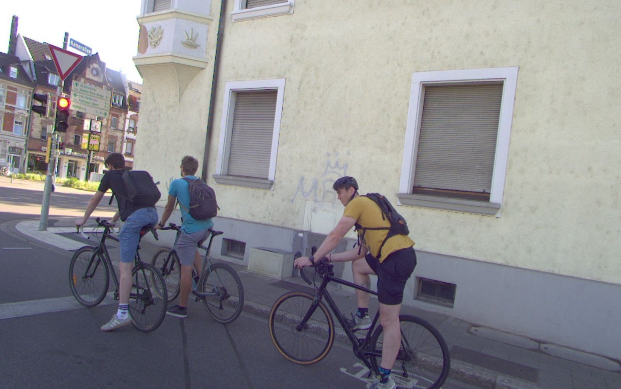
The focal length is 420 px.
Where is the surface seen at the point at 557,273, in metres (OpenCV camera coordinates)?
(3.33, 1.03, 5.75)

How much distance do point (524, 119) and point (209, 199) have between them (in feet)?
14.8

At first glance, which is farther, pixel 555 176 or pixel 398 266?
pixel 555 176

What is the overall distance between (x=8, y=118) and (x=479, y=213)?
201 feet

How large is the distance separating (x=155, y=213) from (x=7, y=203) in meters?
14.8

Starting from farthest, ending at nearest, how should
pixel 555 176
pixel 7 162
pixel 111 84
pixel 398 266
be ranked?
pixel 111 84, pixel 7 162, pixel 555 176, pixel 398 266

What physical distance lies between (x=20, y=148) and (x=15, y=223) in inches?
2042

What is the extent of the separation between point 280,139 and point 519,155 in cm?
412

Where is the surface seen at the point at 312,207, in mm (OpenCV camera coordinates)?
(33, 226, 7692)

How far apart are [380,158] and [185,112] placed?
4790 millimetres

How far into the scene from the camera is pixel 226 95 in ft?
29.0

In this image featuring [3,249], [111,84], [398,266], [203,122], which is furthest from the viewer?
[111,84]

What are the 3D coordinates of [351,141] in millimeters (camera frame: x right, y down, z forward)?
(709, -887, 7397)

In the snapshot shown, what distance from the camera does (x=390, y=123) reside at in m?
7.06

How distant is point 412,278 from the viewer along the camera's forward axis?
3.51 metres

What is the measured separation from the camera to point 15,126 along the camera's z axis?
52410 mm

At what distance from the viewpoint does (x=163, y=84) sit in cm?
967

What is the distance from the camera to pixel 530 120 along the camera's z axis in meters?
6.05

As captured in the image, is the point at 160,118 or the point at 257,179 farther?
the point at 160,118

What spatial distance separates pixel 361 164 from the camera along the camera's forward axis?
7272mm

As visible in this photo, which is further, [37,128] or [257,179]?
[37,128]

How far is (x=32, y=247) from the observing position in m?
8.08

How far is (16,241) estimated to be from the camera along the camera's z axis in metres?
8.46
